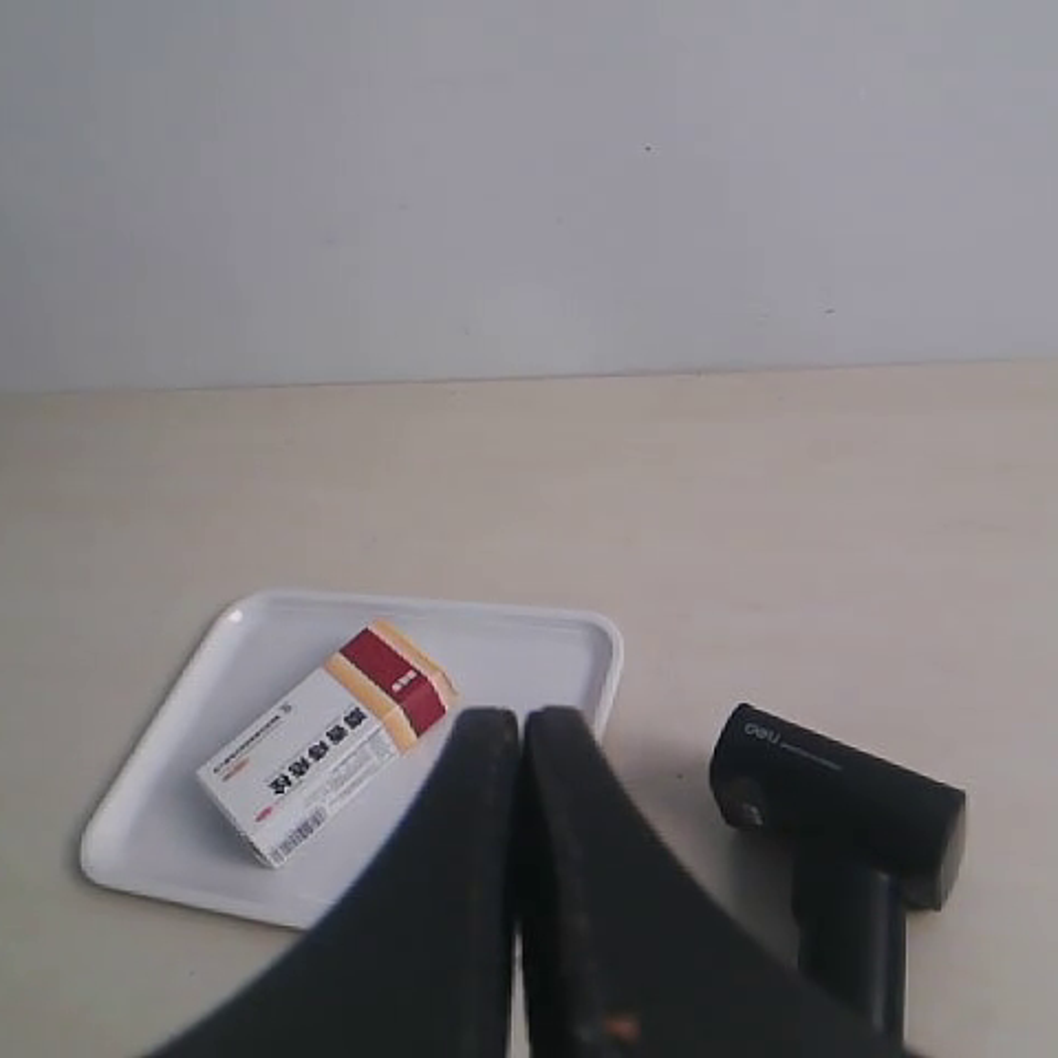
Which side is the tray located at (157,843) on compared to the barcode scanner in the image, right or left?
left
Toward the box located at (309,754): must the barcode scanner shift left or right in the frame?
left
Is the box located at (309,754) more than 10 cm in width? Reply YES or NO.
NO
